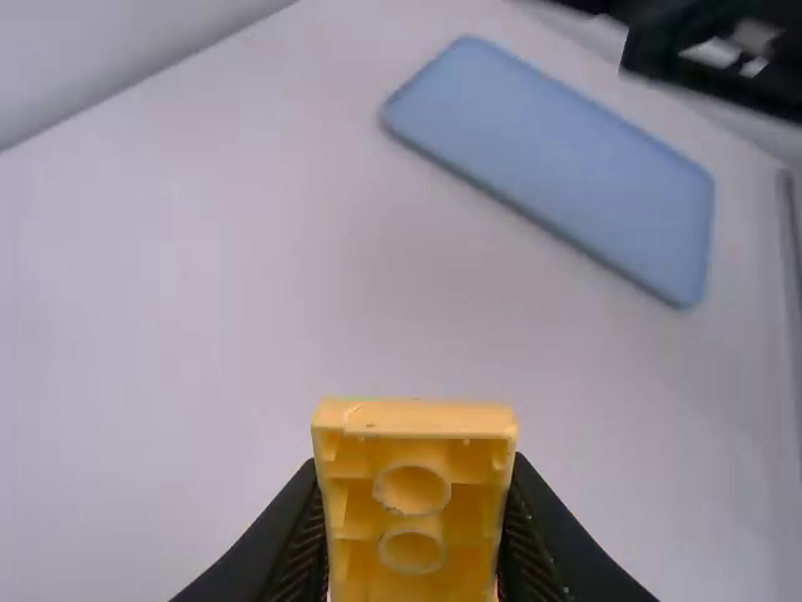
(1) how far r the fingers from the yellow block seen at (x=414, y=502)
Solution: 1.5 cm.
